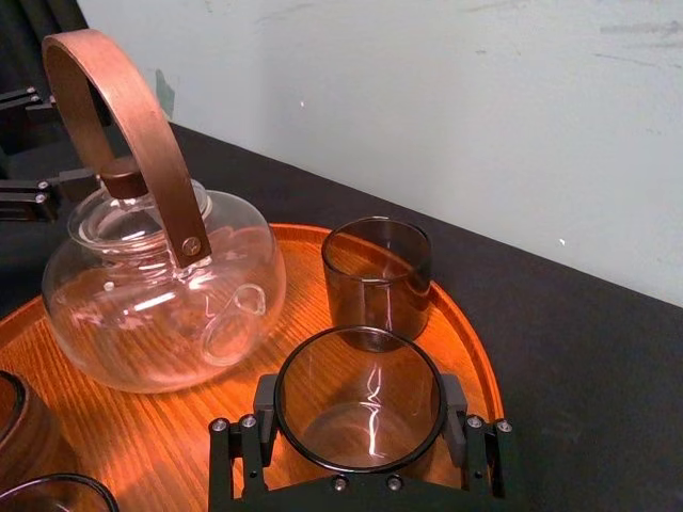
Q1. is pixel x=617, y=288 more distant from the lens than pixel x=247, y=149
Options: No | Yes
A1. No

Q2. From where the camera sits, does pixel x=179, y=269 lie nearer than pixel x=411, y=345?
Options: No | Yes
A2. No

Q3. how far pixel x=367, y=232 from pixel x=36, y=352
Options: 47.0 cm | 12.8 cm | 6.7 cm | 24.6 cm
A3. 24.6 cm

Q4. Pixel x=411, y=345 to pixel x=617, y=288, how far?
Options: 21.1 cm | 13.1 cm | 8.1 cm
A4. 21.1 cm

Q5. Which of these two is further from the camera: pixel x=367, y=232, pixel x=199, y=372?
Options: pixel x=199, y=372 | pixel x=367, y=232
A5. pixel x=367, y=232

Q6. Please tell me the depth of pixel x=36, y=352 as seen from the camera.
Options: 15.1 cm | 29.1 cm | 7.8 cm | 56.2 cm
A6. 29.1 cm

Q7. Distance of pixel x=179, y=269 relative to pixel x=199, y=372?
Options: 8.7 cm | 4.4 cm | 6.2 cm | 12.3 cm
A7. 6.2 cm

